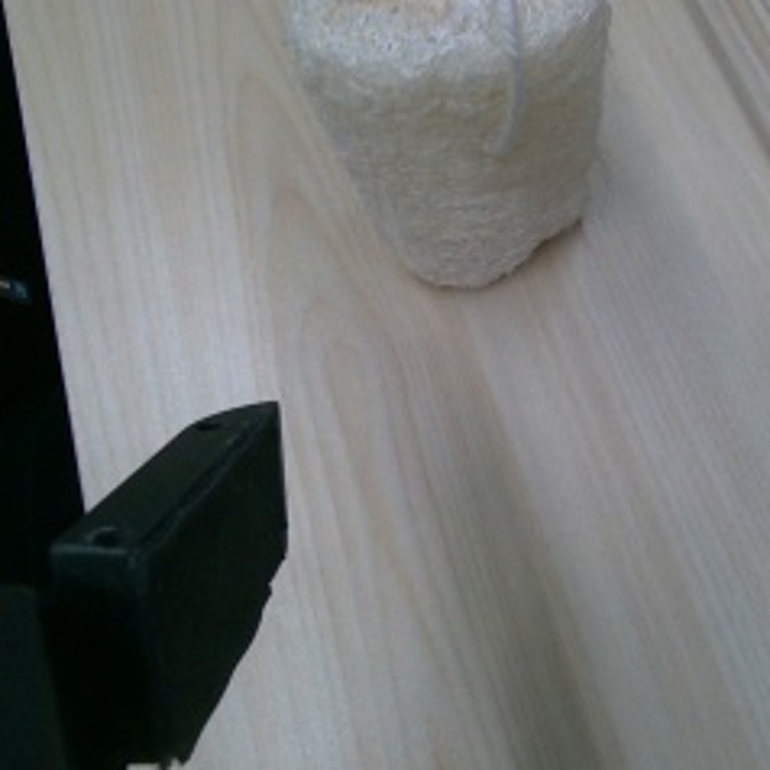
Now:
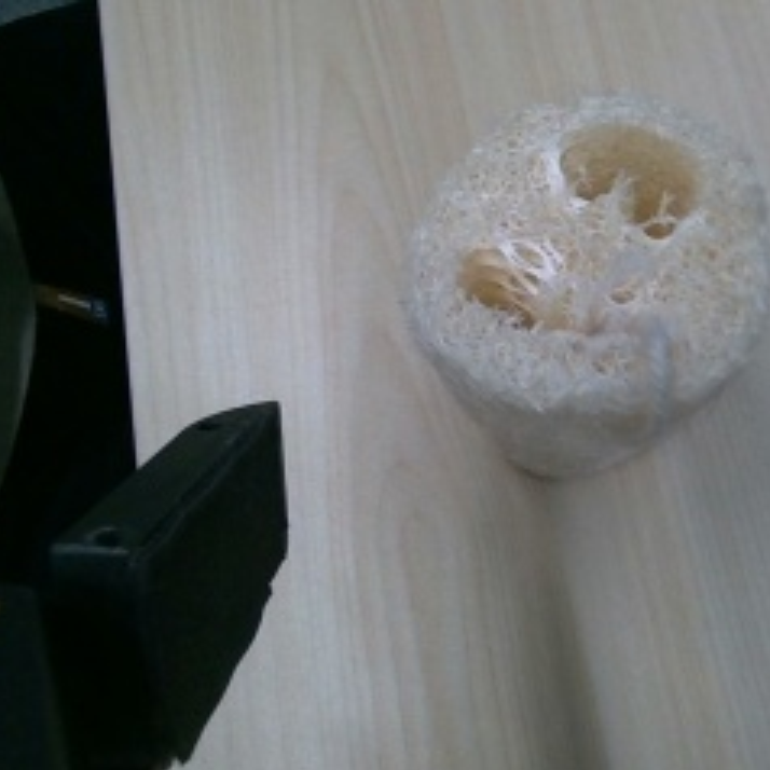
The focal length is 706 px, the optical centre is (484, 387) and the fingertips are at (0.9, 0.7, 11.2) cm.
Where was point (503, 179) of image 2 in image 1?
out of view
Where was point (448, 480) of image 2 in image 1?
[366, 310]
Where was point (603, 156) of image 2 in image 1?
out of view
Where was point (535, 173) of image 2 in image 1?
out of view
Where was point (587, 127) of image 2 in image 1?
out of view
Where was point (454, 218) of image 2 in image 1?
out of view
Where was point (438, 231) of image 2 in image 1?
out of view
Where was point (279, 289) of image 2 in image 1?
[188, 165]
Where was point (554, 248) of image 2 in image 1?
out of view
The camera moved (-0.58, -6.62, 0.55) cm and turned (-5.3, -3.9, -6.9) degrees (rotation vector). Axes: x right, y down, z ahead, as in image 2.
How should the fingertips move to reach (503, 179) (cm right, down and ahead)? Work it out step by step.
In image 1: out of view, so can't triangulate
Estimated depth ≈ 12.0 cm
Right of the camera = (x - centre x) * depth / focal length = (503 - 484) * 12.0 / 706 = 0.3 cm
Down from the camera = (y - centre y) * depth / focal length = (179 - 387) * 12.0 / 706 = -3.5 cm
From the fingertips = (right, down, depth) - fingertips = (0.3, -3.5, 12.0) - (0.9, 0.7, 11.2) = (-0.6, -4.2, 0.8) cm
If I closed now, would that point be between the fingertips? no
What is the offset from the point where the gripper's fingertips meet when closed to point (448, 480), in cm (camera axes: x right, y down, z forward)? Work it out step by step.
In image 1: (366, 310)
Lens distortion: small
With the camera's turn undone = (366, 310) rotated by (5.3, 3.9, 6.9) degrees = (427, 233)
Shift in y = 233 - 480 = -247 px
Pixels from centre = 233 - 387 = -154 px
Depth = (focal length * move down - pixels from centre * move ahead) / shift = (706 * (-6.62) - (-154) * 0.55) / (-247) = (-4673.72 - (-84.7)) / (-247) = -4589.02 / (-247) = 18.6 cm
Right of the camera = (x - centre x) * depth / focal length = (448 - 484) * 18.6 / 706 = -0.9 cm
Down from the camera = (y - centre y) * depth / focal length = (480 - 387) * 18.6 / 706 = 2.5 cm
From the fingertips = (right, down, depth) - fingertips = (-0.9, 2.5, 18.6) - (0.9, 0.7, 11.2) = (-1.8, 1.8, 7.4) cm
If I closed now, would that point be between the fingertips? no
